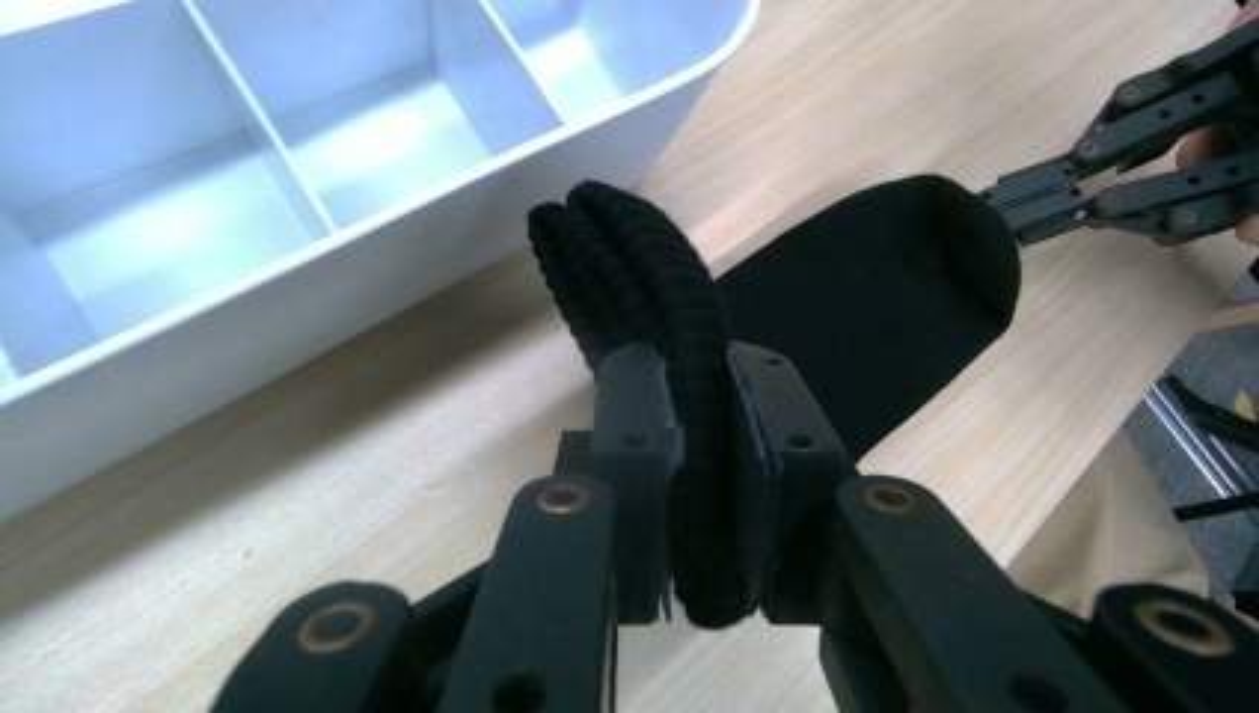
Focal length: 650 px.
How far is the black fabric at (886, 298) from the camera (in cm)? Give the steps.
Actual span ≈ 7.9 cm
Endpoints: (818, 219), (953, 376)
Span in pixels = √((953 - 818)² + (376 - 219)²) = 207 px
Depth = focal length × actual span / span in pixels = 650 × 7.9 / 207 = 24.8 cm
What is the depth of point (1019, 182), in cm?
24.0
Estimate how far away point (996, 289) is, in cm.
24.4
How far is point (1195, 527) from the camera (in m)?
1.068
